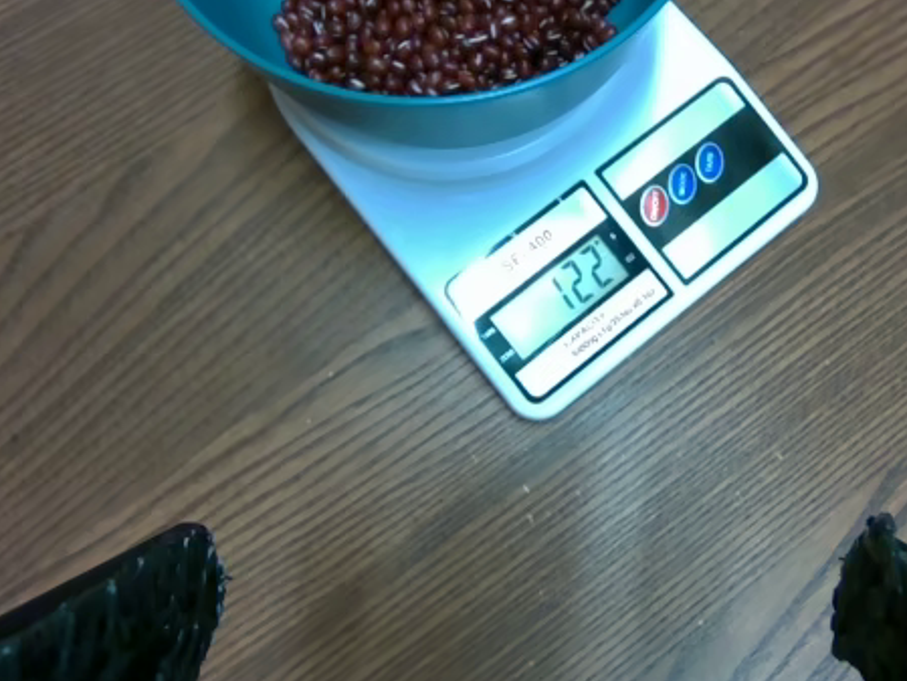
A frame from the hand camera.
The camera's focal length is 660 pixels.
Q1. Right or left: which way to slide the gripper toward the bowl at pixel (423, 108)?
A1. left

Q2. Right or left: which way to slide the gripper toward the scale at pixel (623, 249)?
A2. right

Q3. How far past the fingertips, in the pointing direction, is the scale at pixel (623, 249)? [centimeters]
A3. 16.6

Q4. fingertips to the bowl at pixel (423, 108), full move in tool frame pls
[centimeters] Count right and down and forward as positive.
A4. [-3.0, -4.9, 10.7]

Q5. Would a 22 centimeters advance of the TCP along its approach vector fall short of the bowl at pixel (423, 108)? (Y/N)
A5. N

